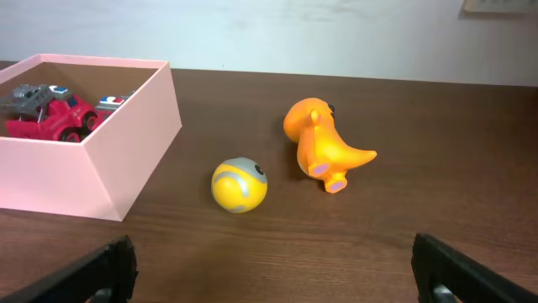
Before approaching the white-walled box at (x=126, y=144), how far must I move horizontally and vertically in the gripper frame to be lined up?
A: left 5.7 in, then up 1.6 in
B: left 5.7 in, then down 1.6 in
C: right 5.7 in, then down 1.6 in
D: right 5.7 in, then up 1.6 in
B
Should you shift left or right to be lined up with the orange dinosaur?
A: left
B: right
B
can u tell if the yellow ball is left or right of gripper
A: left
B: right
A
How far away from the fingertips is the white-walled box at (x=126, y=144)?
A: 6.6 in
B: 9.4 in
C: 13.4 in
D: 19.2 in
B
